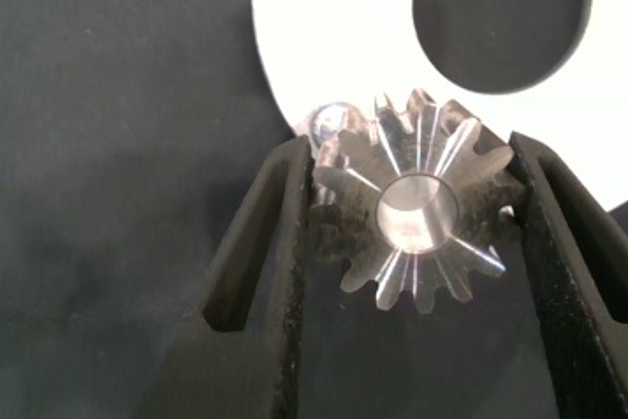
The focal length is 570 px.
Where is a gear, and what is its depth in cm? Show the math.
Position in the image: (416, 194)
Endpoints: (413, 94), (424, 312)
Apparent span = √((424 - 413)² + (312 - 94)²) = 218 px
Real span ≈ 4.3 cm
Distance = focal length × real span / apparent span = 570 × 4.3 / 218 = 11.2 cm
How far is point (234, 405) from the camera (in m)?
0.066
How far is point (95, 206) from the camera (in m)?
0.181
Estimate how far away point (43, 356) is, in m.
0.196
